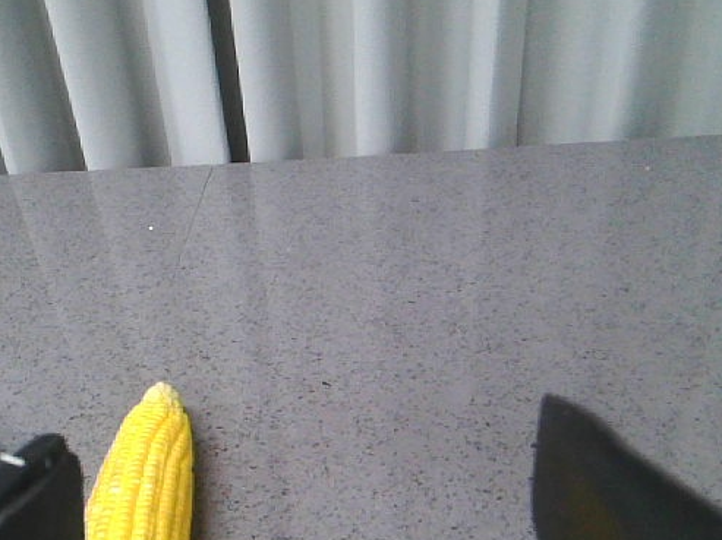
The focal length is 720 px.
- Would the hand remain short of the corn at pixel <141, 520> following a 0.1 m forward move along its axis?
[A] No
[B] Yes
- B
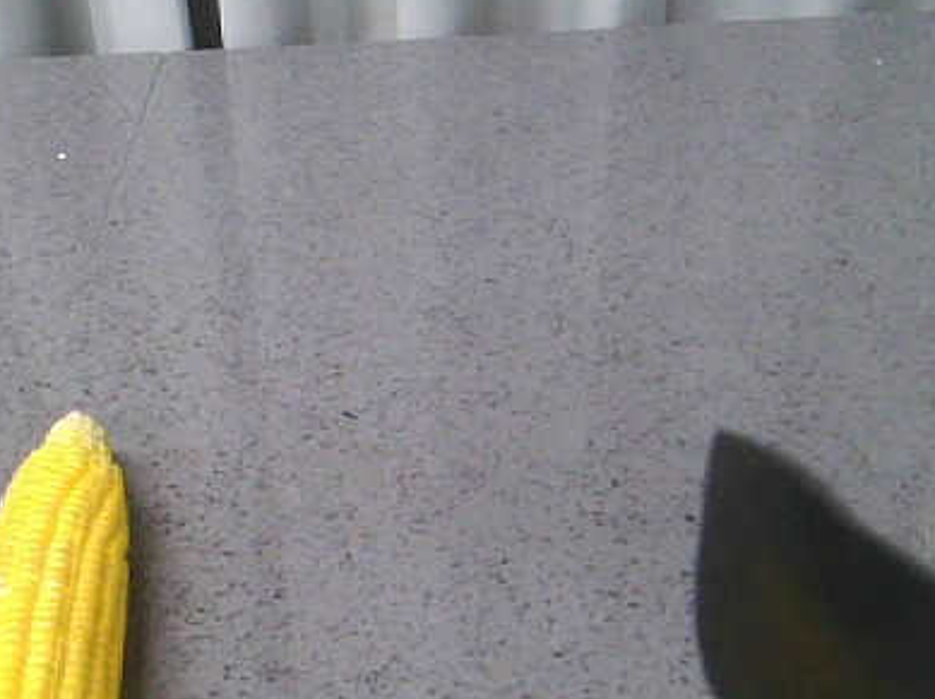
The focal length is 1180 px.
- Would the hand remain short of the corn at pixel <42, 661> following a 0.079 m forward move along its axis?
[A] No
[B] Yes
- B
